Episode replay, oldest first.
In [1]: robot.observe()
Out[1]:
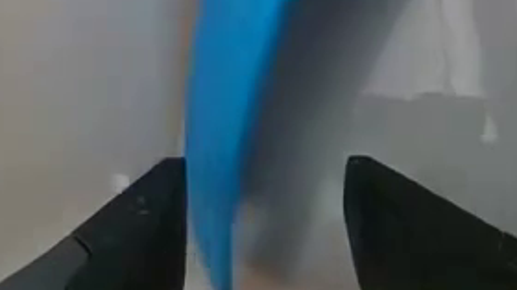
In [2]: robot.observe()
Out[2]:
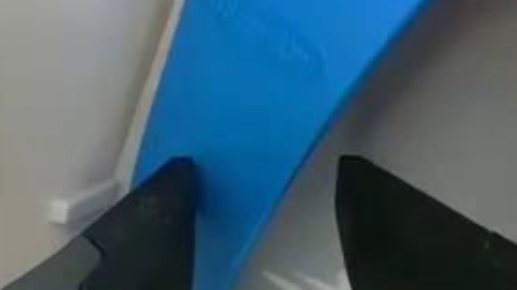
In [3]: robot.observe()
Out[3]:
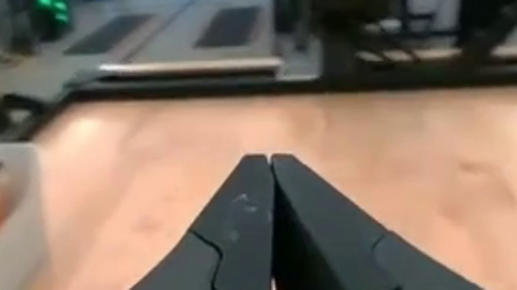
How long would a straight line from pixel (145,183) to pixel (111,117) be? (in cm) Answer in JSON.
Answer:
{"answer_cm": 20}
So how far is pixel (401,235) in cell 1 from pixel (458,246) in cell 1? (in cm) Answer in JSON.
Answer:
{"answer_cm": 1}
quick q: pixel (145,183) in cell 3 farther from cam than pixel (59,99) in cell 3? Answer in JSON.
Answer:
{"answer": false}
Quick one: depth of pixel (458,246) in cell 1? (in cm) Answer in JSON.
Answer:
{"answer_cm": 7}
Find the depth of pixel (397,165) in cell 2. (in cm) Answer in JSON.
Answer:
{"answer_cm": 11}
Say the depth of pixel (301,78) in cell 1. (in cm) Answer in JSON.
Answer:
{"answer_cm": 13}
